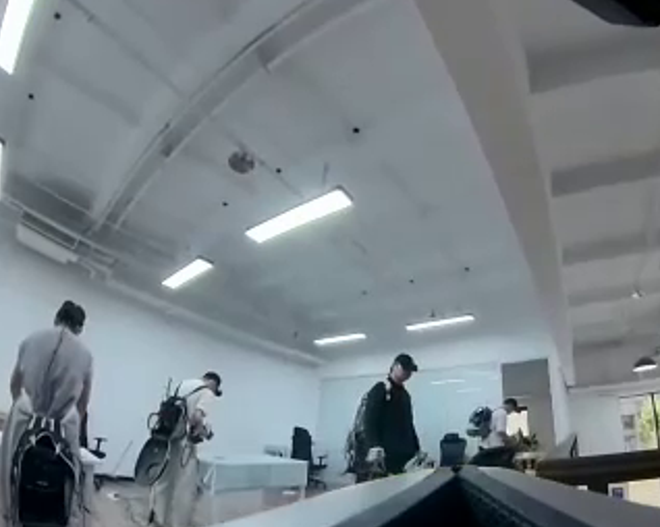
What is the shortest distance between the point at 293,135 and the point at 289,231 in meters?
1.605

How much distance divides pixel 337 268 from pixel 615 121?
4.273 m

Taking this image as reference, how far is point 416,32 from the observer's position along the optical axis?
2076 mm

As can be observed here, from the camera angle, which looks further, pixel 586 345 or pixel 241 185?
pixel 586 345

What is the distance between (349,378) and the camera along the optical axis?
636.5cm

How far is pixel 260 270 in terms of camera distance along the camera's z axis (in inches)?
222.40

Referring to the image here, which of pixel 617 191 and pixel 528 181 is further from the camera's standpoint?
pixel 617 191

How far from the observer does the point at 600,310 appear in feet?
14.361

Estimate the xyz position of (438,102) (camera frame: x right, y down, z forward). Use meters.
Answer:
(0.830, -1.414, 2.513)

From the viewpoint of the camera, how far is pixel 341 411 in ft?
20.017

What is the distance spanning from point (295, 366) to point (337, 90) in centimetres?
560.8

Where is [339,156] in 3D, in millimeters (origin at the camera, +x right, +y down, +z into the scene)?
(60, -1088, 3301)

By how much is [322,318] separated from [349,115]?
16.424 feet

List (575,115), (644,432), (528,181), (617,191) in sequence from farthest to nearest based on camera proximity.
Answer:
(644,432) > (617,191) > (575,115) > (528,181)

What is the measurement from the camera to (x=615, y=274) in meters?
3.732

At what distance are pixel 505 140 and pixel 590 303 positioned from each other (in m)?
5.204

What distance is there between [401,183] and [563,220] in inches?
84.42

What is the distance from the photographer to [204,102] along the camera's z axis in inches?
111.22

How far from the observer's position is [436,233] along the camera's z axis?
399.2 cm

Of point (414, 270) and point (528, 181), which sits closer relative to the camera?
point (528, 181)

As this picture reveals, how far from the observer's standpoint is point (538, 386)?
422.2cm

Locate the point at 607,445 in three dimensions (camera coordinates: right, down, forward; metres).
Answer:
(5.502, 3.774, 4.028)

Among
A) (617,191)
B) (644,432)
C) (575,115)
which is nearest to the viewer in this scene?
(575,115)
